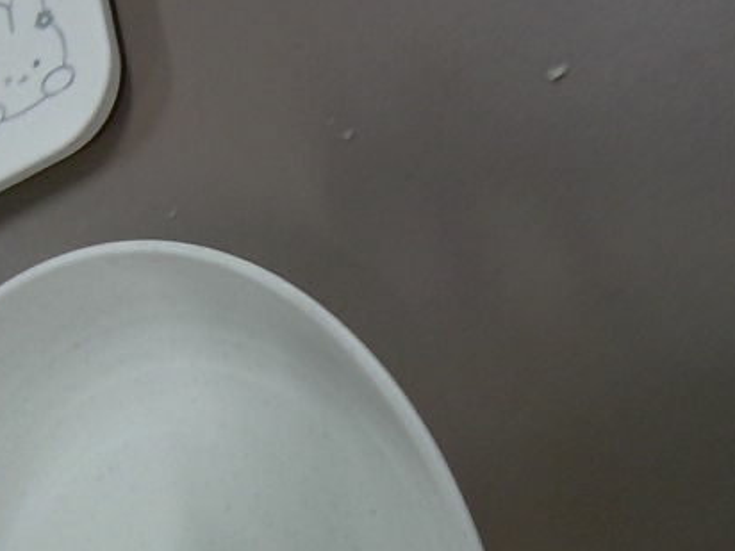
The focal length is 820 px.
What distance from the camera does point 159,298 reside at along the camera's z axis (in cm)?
20.9

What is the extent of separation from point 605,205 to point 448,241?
0.05 metres

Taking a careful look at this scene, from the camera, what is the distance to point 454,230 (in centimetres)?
26.9

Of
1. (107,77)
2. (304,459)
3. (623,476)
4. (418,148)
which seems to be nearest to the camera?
(304,459)

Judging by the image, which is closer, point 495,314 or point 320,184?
point 495,314

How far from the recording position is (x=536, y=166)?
0.850 feet

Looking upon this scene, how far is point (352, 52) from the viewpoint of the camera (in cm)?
29.9

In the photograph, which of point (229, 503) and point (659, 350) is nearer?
point (229, 503)

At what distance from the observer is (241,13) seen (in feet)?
1.07

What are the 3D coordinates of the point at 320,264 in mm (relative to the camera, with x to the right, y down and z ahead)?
(-16, -4, 290)

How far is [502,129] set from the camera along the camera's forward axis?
0.875 feet

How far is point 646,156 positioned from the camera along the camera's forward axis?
244mm

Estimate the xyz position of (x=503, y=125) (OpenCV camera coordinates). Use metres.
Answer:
(0.045, -0.049, 0.267)

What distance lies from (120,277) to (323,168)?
0.353 feet

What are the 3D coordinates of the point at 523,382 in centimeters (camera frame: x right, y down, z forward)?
(4.8, 3.3, 24.9)

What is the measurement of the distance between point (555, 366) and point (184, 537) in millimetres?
114

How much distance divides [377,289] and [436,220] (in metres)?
0.03

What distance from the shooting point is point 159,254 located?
0.654 feet

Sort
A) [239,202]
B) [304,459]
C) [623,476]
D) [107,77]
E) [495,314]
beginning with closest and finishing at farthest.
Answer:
1. [304,459]
2. [623,476]
3. [495,314]
4. [239,202]
5. [107,77]

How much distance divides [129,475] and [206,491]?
2.2 centimetres

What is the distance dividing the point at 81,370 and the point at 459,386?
0.11 meters

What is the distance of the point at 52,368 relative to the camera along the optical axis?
8.65 inches
